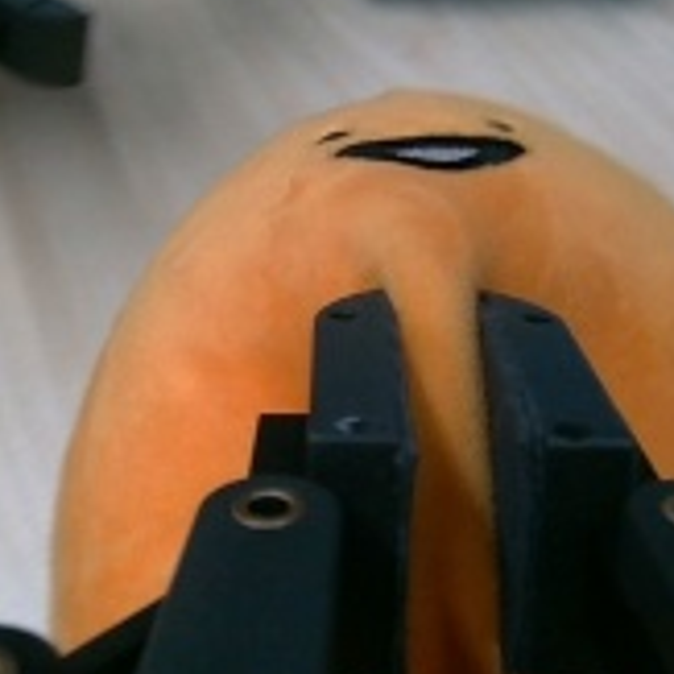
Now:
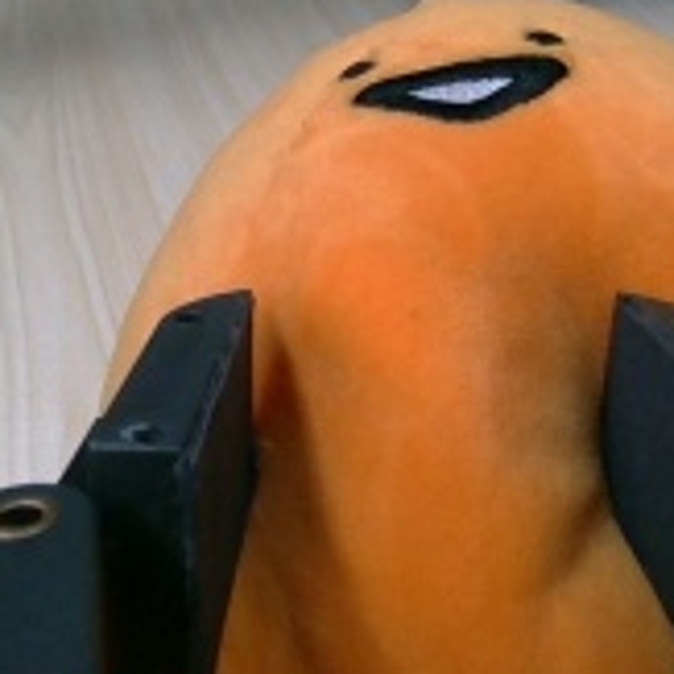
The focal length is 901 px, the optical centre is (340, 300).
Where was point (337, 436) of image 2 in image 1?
hidden
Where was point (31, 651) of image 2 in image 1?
on the gripper
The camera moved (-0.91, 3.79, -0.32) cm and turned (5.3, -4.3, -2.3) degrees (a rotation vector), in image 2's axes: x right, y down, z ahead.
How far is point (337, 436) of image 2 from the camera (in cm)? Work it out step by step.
Match in image 1: hidden, so can't triangulate
Depth ≈ 9.3 cm
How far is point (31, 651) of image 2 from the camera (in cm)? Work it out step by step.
Match in image 1: it moves with the camera, so can't triangulate
Depth ≈ 5.3 cm
